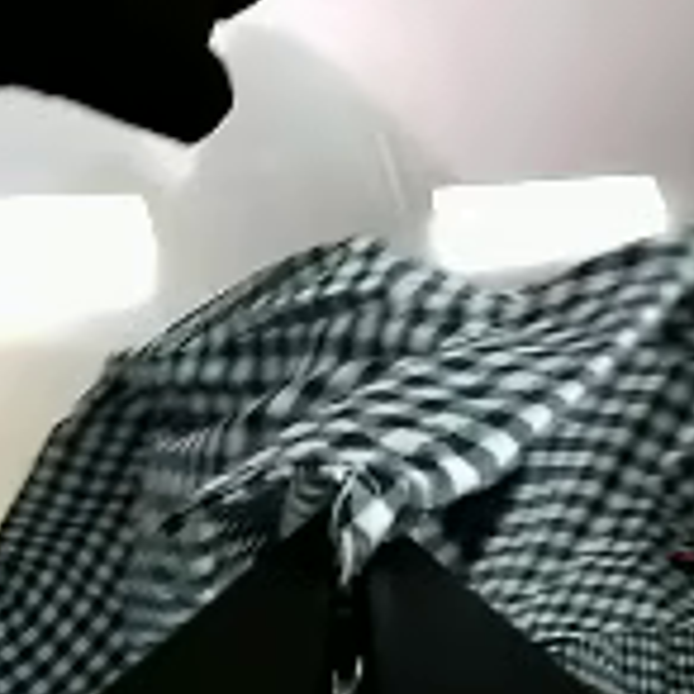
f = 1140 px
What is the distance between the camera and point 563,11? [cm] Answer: About 77.1cm.
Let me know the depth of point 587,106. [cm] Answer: I'd estimate 75.6cm.
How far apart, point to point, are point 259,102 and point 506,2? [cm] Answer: It's about 22.2cm.
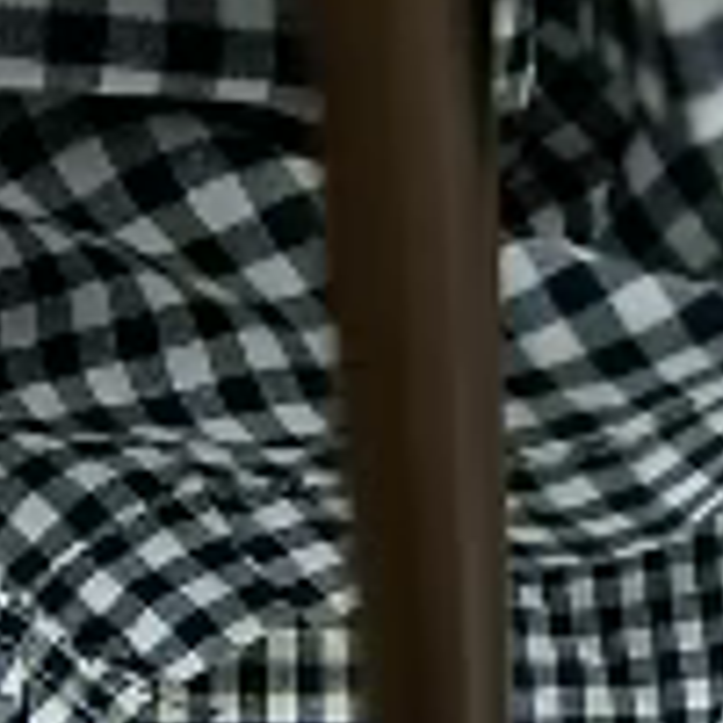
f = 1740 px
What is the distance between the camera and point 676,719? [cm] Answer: About 33.1cm.
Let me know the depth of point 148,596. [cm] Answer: I'd estimate 31.6cm.
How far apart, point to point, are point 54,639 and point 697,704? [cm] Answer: It's about 12.3cm.
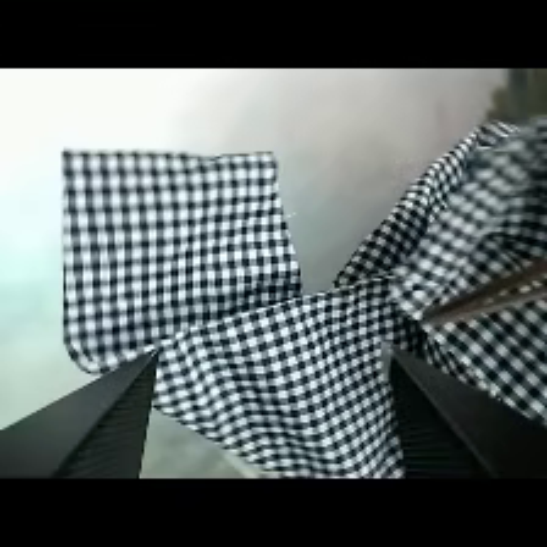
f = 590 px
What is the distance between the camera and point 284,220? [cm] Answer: About 40.2cm.
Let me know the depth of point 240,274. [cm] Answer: I'd estimate 38.3cm.
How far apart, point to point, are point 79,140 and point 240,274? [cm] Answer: It's about 12.8cm.
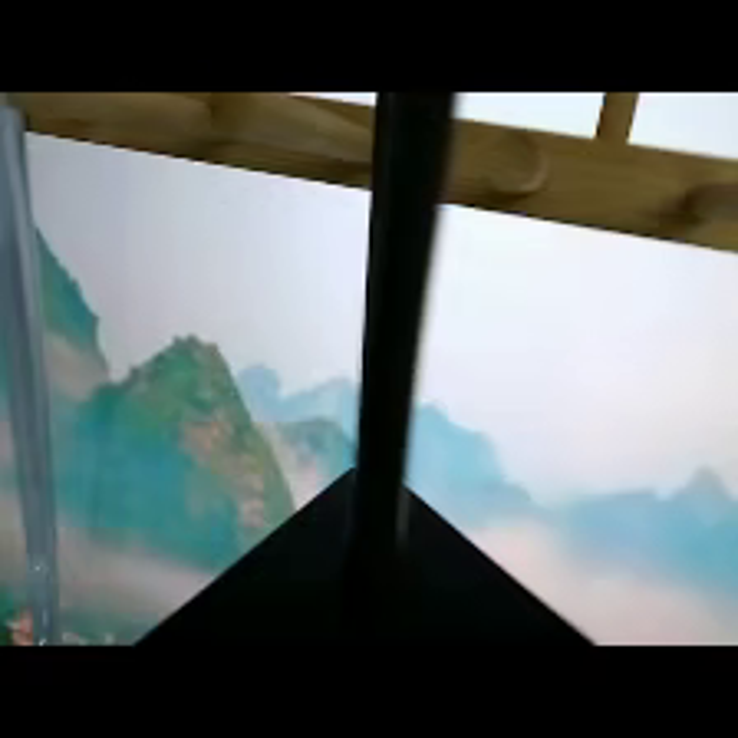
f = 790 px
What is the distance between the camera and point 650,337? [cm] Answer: About 21.6cm.
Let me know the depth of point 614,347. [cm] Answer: I'd estimate 22.0cm.
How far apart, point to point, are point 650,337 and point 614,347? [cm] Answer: It's about 1.0cm.
